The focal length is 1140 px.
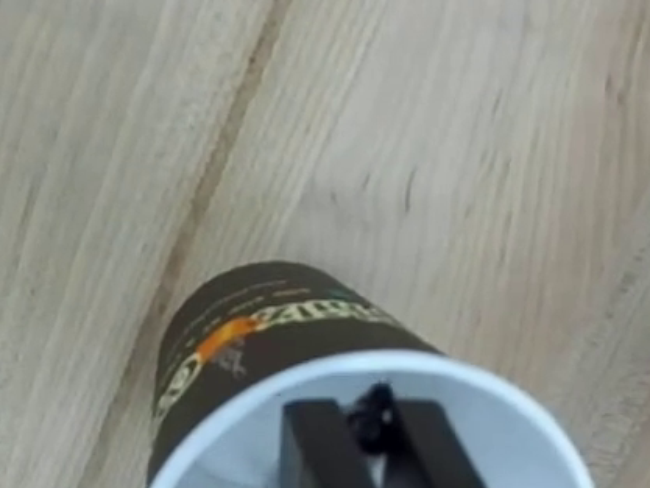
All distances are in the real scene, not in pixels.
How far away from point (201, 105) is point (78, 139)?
3.1 centimetres

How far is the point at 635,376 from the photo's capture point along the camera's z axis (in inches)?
13.35

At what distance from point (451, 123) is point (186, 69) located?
0.229 ft

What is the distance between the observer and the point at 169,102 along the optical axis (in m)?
0.283

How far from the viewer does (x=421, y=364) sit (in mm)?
186

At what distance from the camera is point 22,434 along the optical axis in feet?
0.976

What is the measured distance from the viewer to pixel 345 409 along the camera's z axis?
7.00 inches

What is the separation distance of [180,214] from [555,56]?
10.2 centimetres

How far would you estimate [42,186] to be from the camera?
280mm

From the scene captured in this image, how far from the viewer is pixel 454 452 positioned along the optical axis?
150 mm

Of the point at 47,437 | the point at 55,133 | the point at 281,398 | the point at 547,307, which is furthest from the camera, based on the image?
the point at 547,307

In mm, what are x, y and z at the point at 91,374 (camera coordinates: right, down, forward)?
(-62, 35, 297)

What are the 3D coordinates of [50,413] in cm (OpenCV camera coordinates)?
(-7.3, 4.5, 29.8)

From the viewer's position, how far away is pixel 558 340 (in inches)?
12.98

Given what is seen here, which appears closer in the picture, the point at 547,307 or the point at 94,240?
the point at 94,240

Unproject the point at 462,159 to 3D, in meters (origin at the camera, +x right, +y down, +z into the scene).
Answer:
(0.034, -0.021, 0.307)

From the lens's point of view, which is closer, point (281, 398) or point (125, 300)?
point (281, 398)

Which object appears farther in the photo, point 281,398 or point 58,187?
point 58,187

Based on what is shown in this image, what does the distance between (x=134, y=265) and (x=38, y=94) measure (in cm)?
5.0

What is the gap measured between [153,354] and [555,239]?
112 mm

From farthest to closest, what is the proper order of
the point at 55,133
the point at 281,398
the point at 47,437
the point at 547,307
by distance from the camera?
1. the point at 547,307
2. the point at 47,437
3. the point at 55,133
4. the point at 281,398

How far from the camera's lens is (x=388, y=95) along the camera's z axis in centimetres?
29.7

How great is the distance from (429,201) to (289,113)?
0.045 m
